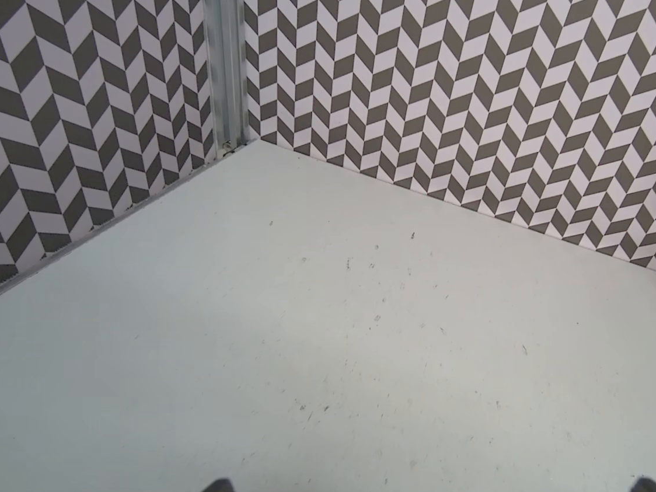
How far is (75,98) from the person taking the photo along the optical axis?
41.9 centimetres

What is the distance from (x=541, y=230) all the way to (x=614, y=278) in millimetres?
113

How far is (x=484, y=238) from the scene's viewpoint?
1.461 ft

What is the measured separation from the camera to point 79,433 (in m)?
0.248

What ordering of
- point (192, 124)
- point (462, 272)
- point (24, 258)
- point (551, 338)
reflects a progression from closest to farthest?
point (551, 338), point (462, 272), point (24, 258), point (192, 124)

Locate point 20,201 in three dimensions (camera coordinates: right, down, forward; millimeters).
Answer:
(-242, -30, 400)

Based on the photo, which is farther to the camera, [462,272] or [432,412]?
[462,272]

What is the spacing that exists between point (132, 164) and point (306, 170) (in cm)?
18.3

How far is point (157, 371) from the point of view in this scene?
0.281m

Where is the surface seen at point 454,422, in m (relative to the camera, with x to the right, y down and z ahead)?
(0.088, 0.116, 0.253)

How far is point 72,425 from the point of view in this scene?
0.826ft

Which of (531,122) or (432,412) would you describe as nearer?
(432,412)

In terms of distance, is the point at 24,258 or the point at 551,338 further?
the point at 24,258

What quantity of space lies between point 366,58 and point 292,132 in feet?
0.471

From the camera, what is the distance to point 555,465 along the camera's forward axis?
229mm

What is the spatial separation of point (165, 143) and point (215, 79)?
0.105 m

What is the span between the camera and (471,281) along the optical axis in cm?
37.6

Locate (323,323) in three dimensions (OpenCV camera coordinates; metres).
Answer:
(0.000, 0.060, 0.320)

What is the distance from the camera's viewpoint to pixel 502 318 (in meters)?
0.336

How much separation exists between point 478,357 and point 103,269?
0.301 m

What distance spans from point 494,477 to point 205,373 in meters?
0.197

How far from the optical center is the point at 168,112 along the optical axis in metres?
0.518

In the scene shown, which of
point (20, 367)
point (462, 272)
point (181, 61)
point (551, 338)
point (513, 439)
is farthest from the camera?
point (181, 61)
